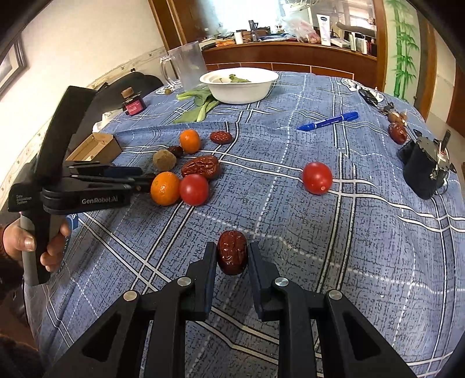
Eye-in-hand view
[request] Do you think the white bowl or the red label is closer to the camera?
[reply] the white bowl
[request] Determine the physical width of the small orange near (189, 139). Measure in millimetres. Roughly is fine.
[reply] around 27 millimetres
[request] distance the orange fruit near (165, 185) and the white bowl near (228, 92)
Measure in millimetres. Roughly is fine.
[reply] around 212 millimetres
